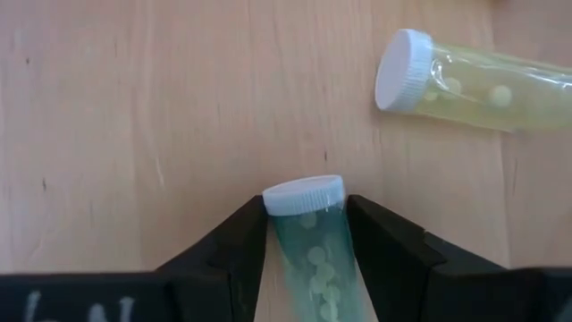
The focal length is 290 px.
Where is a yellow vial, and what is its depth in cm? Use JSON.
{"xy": [475, 88], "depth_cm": 8.4}
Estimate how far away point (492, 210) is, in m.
0.102
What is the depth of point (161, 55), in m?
0.099
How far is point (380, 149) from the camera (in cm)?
10.1
